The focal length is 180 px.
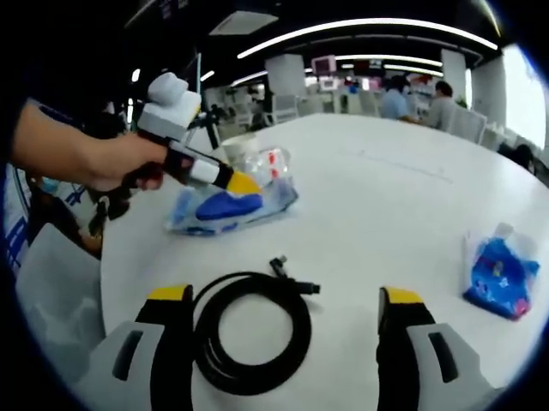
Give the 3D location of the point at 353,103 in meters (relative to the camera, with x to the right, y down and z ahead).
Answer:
(1.942, -2.880, 4.095)

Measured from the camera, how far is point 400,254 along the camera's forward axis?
16.0 cm

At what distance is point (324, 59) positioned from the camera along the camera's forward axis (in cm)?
240.3

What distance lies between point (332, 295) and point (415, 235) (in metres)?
0.128

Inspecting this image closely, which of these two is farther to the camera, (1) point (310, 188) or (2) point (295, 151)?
(2) point (295, 151)

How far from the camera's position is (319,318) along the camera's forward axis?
12.8 centimetres

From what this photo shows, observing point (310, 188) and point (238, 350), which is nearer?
point (238, 350)

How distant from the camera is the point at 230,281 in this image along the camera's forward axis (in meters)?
0.172

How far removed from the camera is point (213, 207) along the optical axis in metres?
0.269

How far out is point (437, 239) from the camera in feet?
0.522

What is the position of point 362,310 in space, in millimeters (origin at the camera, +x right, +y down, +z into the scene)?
(67, 86, 125)

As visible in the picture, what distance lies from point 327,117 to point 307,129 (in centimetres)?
28.8

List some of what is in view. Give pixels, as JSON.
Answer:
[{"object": "coiled black cable", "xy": [249, 330]}]

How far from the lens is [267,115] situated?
287.5 cm

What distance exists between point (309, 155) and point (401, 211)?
0.860 feet

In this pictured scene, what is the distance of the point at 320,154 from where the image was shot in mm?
409

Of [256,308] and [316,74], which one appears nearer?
[256,308]

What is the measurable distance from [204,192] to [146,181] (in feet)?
0.502
